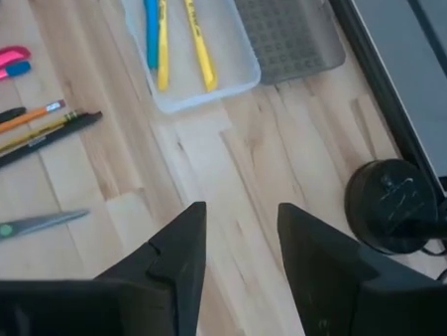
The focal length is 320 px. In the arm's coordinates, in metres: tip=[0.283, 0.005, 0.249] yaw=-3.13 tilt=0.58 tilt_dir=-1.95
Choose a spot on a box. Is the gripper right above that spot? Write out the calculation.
Box: pixel (187, 38)
Where the gripper would land: (164, 214)
Offset right in the image ~ 0.024 m
Offset up in the image ~ 0.224 m
Image right, in the arm's axes = (cos(yaw), sin(yaw)) = (cos(-3.13), sin(-3.13)) = (-1.000, -0.012)
Image up, in the arm's axes = (-sin(yaw), cos(yaw)) = (0.012, -1.000)
Move = offset right * image right + offset up * image up = 0.024 * (-1.000, -0.012) + 0.224 * (0.012, -1.000) = (-0.021, -0.224) m
Goal = tip + move = (0.283, 0.005) + (-0.021, -0.224) = (0.262, -0.219) m
Length of the move = sqrt((-0.021)**2 + (-0.224)**2) = 0.225 m
Lined up (within 0.02 m)? 0.225 >= 0.02, so no
